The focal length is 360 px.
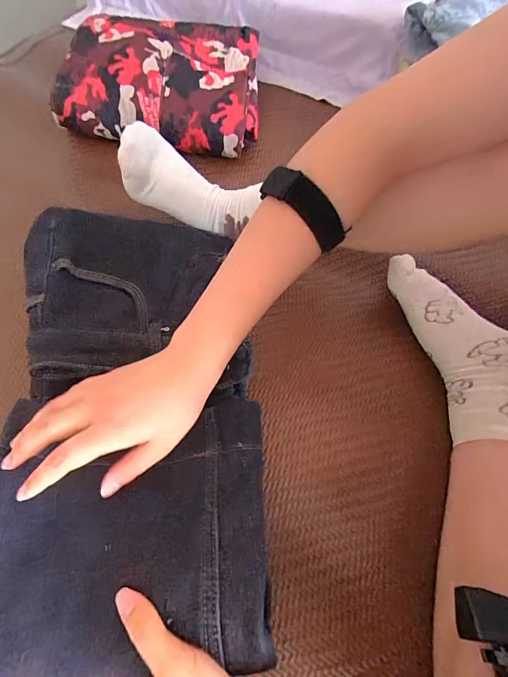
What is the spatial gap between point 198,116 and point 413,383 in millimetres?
452

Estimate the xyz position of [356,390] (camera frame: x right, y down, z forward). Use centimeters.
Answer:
(11.1, 5.8, 41.7)

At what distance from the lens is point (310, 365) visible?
419 mm

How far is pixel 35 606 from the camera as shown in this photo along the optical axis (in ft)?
0.74

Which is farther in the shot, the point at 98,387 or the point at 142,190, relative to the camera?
the point at 142,190

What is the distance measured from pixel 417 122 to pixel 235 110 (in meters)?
0.35

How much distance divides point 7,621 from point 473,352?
0.47m

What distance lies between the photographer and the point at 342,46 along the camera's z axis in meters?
0.62

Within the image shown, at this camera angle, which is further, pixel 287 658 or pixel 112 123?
pixel 112 123

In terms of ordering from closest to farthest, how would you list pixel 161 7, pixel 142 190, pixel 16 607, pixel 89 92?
pixel 16 607, pixel 142 190, pixel 89 92, pixel 161 7

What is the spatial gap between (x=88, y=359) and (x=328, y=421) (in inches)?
9.95

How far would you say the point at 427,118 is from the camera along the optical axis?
0.25m

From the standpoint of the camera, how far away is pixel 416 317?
0.43 metres

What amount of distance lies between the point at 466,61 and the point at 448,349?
276mm

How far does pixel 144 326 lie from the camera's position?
13.86 inches

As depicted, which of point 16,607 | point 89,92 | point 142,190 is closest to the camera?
point 16,607

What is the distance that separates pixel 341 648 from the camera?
0.995 feet

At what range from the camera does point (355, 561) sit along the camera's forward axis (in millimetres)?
339

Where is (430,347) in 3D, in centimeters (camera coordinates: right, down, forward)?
(19.5, 1.0, 43.0)

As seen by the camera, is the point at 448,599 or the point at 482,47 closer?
the point at 482,47

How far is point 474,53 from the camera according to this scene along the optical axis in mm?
225

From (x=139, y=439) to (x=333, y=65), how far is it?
0.71 m

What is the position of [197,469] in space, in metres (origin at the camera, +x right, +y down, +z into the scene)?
(-0.047, 0.106, 0.290)
